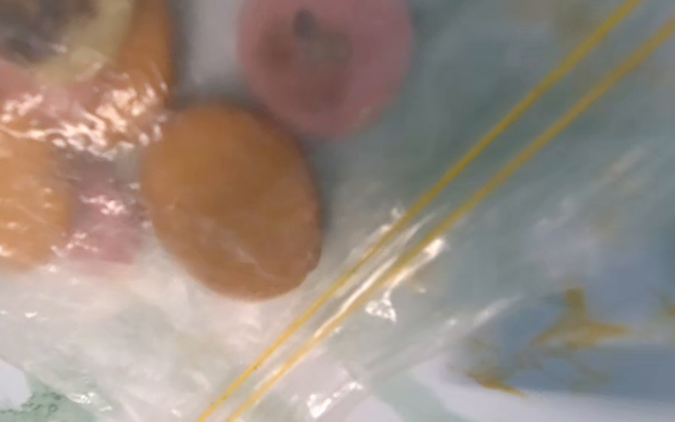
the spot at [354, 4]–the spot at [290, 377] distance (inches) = 3
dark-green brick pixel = Dark-green brick not found
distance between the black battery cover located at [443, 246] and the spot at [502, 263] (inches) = Not in this picture
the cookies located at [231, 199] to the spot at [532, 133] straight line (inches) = 2
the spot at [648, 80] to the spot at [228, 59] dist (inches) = 3
